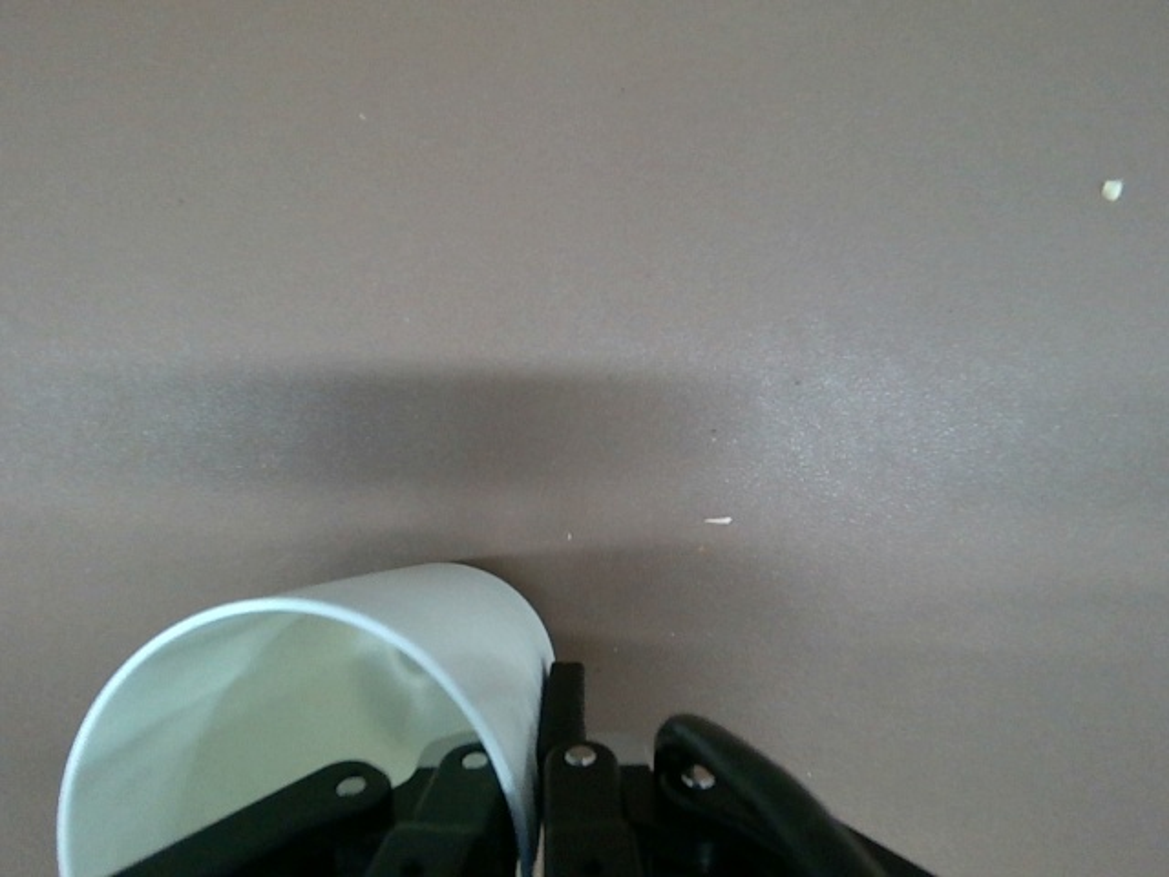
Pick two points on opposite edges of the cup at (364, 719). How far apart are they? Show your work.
Actual size ≈ 7.7 cm
Endpoints: (83, 722), (538, 718)
Apparent size = √((538 - 83)² + (722 - 718)²) = 455 px
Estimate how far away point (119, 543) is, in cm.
19.4
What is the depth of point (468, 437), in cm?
18.6
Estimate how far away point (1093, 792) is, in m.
0.175
